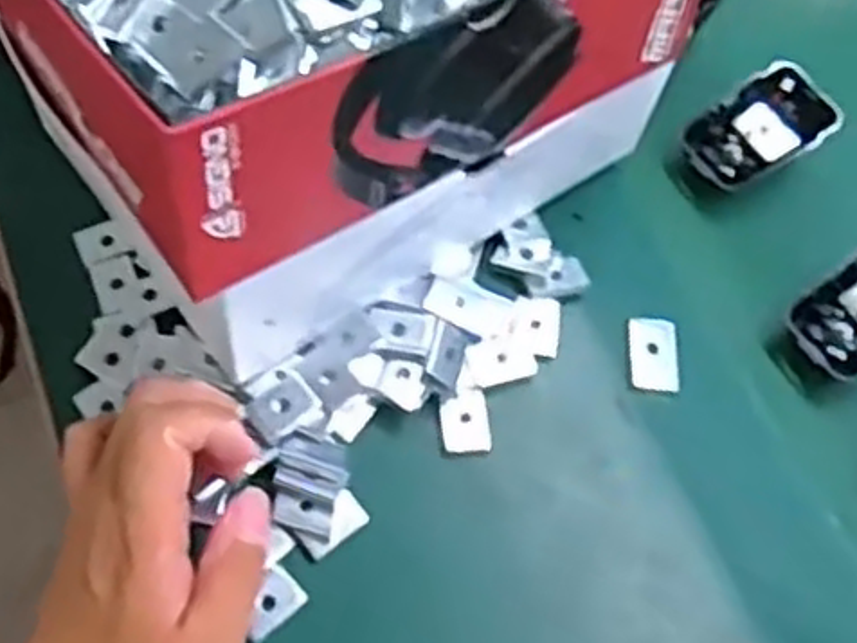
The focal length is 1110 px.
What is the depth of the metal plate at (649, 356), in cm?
50.5
